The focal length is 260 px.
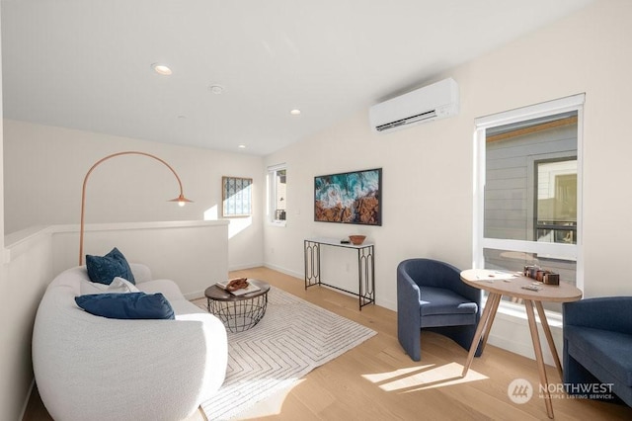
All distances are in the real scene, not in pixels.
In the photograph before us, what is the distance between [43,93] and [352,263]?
13.3 feet

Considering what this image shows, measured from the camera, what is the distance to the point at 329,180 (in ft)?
13.0

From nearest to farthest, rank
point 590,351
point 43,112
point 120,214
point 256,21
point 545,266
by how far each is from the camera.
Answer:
point 590,351 < point 256,21 < point 545,266 < point 43,112 < point 120,214

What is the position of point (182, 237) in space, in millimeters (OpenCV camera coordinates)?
(-1834, 372, 3545)

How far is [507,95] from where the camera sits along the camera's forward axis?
2318 millimetres

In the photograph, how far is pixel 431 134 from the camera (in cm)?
282

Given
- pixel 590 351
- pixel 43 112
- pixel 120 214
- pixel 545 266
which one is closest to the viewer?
pixel 590 351

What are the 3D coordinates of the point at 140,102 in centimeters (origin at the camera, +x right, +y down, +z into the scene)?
(-203, -125, 300)

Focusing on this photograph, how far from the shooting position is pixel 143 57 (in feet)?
7.37

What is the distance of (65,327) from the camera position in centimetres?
132

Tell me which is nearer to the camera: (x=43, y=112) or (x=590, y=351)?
(x=590, y=351)

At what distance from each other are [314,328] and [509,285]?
180 cm

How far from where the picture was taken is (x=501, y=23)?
204cm

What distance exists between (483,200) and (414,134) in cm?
102

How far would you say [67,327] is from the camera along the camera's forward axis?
52.0 inches

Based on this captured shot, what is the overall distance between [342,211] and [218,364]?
2592 millimetres

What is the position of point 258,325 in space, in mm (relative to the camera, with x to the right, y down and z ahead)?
(-625, 1245, 2799)

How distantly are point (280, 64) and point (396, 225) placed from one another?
7.13 ft

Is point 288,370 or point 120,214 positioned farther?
point 120,214

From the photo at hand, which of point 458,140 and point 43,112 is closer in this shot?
point 458,140

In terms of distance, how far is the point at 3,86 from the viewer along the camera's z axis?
2.61m

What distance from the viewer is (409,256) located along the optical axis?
3.05 meters

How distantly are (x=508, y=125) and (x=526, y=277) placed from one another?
139cm
